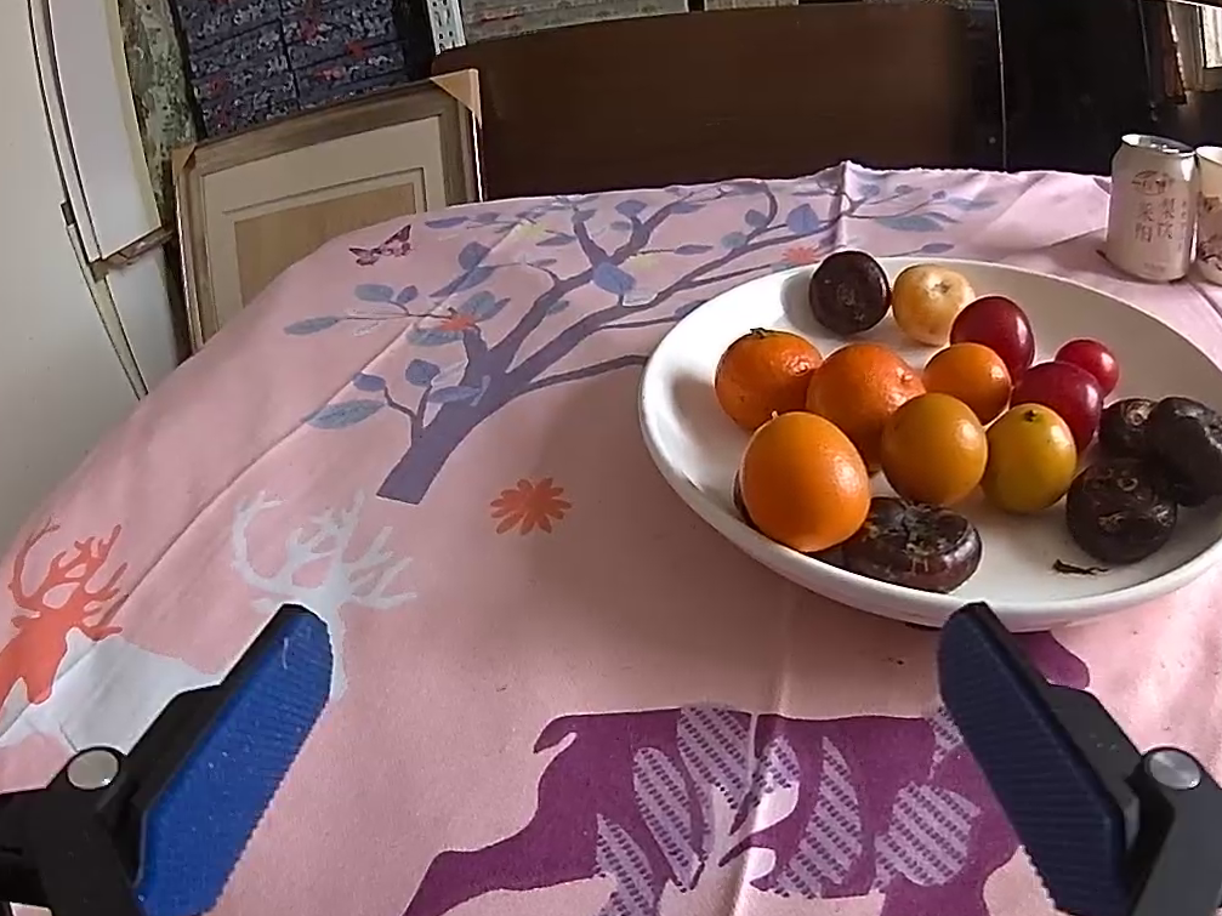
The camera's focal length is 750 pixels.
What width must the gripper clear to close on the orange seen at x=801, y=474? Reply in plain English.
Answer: Just about 3.9 cm.
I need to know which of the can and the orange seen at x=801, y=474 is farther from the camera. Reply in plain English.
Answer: That would be the can.
